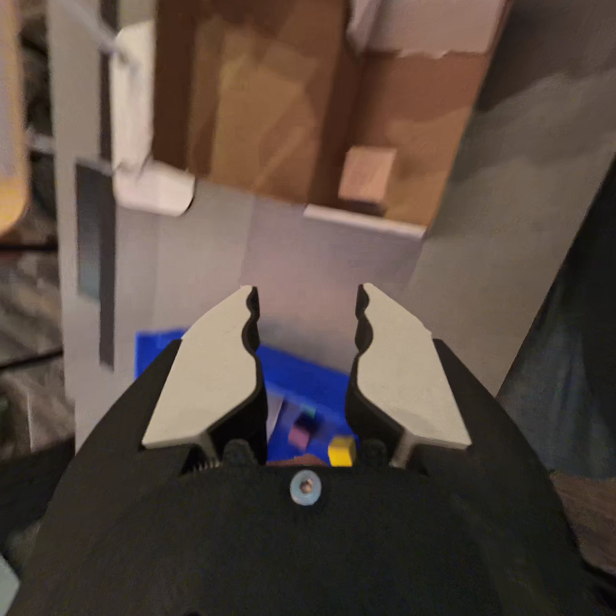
From the look of it, the point at column 408, row 332 is 93 mm from the camera.
Ranking the point at column 20, row 434 and the point at column 591, row 350 by depth, the farther comes out as the point at column 20, row 434.
The distance from the camera to the point at column 3, row 446 exceeds that to the point at column 499, row 217 by 2537 mm.
The depth at the point at column 474, row 127 is 215 mm.
